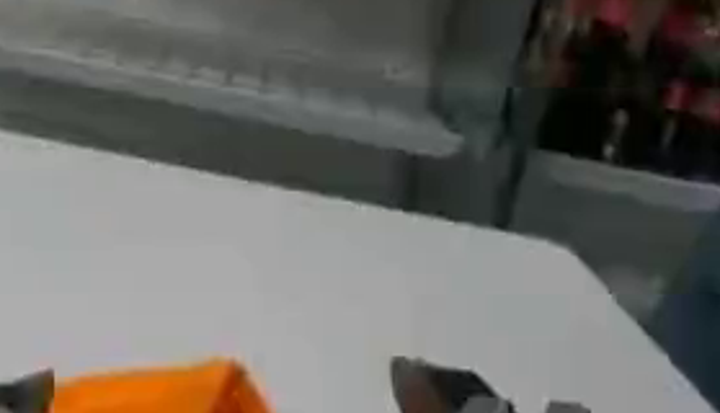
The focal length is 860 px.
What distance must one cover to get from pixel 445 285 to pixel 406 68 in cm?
111.6

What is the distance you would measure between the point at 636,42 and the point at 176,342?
104.5cm

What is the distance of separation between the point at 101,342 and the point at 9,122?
133.2 centimetres

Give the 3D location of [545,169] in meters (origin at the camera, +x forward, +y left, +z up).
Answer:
(1.311, -0.262, 0.054)

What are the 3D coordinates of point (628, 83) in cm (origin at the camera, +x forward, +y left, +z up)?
(135.8, -39.0, 18.2)

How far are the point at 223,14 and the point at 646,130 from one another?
0.757 m

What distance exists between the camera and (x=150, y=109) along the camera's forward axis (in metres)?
1.606

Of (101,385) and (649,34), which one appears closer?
(101,385)

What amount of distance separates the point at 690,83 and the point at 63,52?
0.943m

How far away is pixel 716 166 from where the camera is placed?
4.622 ft

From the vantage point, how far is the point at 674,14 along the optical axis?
1.348 meters

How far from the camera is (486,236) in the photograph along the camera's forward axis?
70.0cm

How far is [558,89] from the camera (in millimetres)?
1346

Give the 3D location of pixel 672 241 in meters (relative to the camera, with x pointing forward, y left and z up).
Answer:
(1.802, -0.598, -0.068)

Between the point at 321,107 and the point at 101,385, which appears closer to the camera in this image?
the point at 101,385

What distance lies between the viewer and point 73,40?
4.395 feet

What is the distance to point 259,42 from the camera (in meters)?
1.620

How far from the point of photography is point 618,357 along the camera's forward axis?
0.556m

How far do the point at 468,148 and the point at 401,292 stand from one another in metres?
0.815

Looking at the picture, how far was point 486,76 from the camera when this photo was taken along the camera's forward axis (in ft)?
4.338
